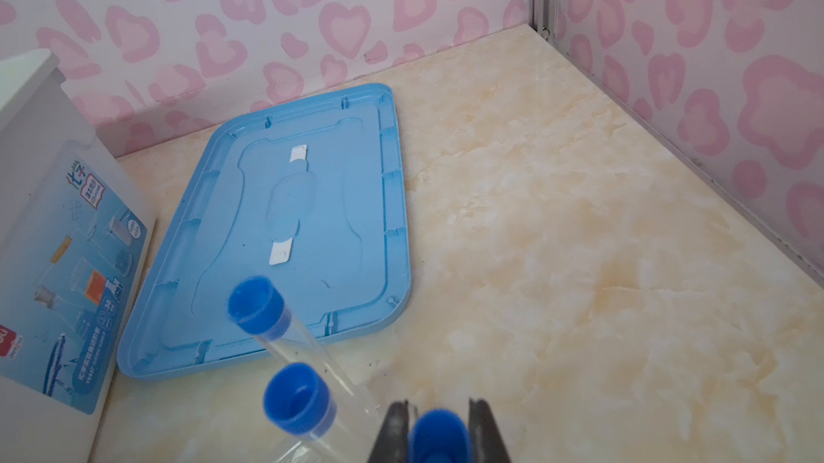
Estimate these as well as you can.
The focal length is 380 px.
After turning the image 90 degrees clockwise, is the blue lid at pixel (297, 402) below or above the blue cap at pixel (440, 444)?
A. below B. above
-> B.
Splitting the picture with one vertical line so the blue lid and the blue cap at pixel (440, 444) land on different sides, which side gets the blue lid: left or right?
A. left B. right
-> A.
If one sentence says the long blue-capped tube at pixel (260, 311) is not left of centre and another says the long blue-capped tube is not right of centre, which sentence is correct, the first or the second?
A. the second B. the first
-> A.
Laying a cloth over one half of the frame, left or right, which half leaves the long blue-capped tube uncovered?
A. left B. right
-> B.
